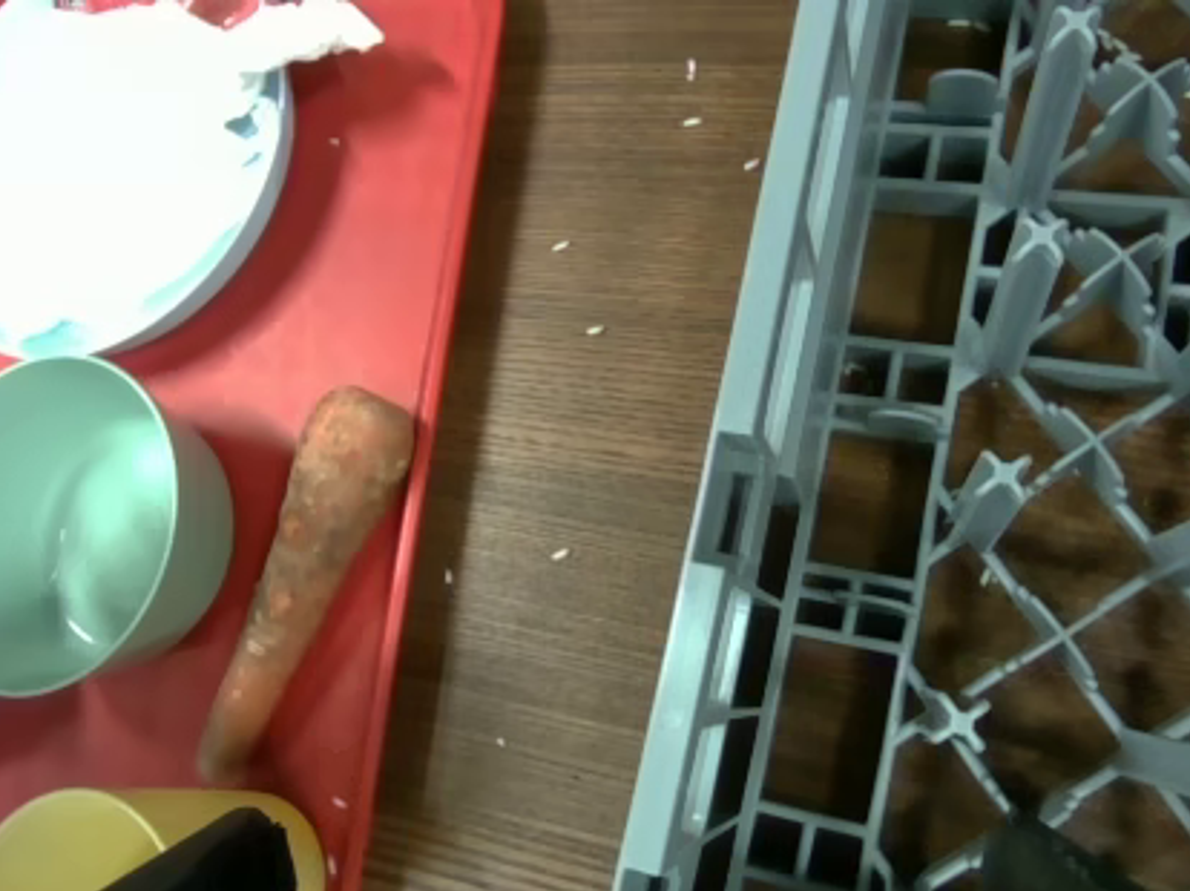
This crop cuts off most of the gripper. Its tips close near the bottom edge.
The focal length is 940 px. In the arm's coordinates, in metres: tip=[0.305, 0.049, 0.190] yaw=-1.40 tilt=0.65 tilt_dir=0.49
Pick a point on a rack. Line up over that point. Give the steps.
Rack: at (1156, 432)
Spot straight below the gripper: (782, 746)
Gap right in the picture ≈ 0.111 m
Gap up in the picture ≈ 0.090 m
Picture right, in the arm's axes = (cos(yaw), sin(yaw)) = (cos(-1.40), sin(-1.40)) = (0.170, -0.985)
Picture up, in the arm's axes = (-sin(yaw), cos(yaw)) = (0.985, 0.170)
Move = gap right × picture right + gap up × picture up = 0.111 × (0.170, -0.985) + 0.090 × (0.985, 0.170) = (0.108, -0.094) m
Goal = tip + move = (0.305, 0.049) + (0.108, -0.094) = (0.413, -0.045) m
Distance to move = √(0.108² + (-0.094)²) = 0.143 m
Lined up before the move (within 0.02 m)? 0.143 ≥ 0.02, so no
